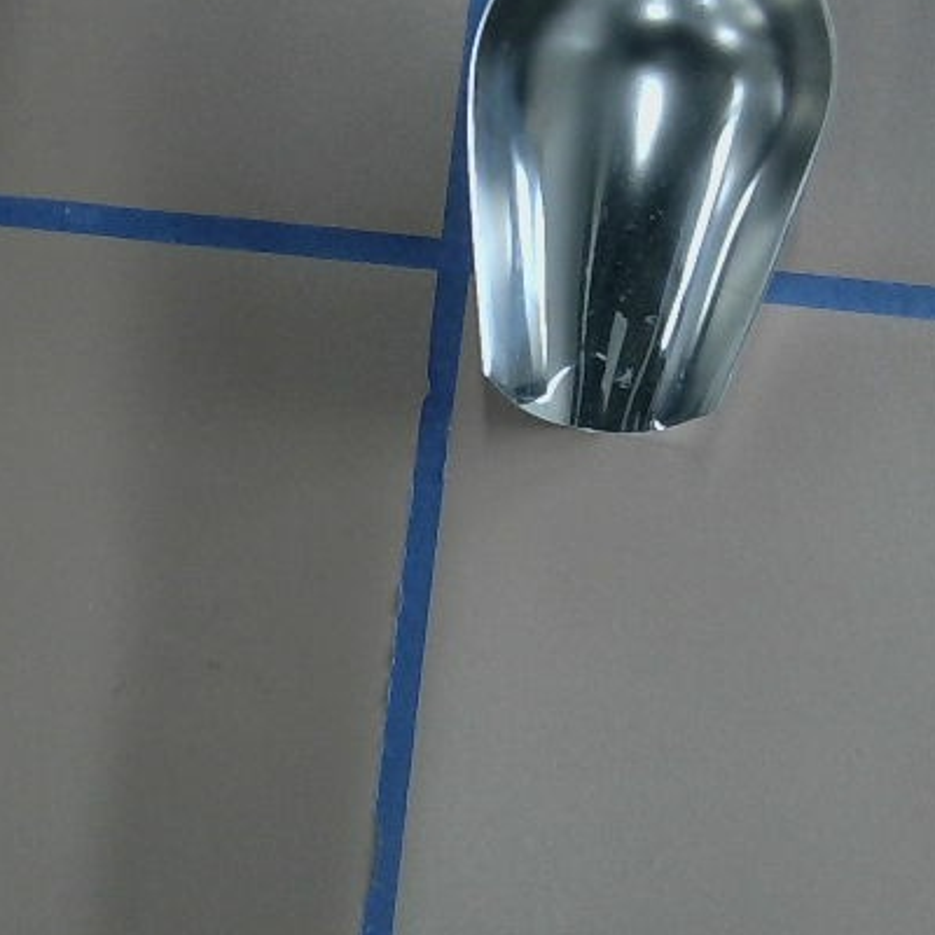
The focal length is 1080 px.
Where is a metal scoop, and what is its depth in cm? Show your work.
Position in the image: (650, 162)
Edges: (466, 150), (814, 150)
Size in the image = 814 - 466 = 348 px
Real size ≈ 9.5 cm
Depth = focal length · real size / size in the image = 1080 · 9.5 / 348 = 29.5 cm
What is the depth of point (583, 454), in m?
0.338
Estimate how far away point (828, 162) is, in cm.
32.8
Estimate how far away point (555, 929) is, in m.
0.341
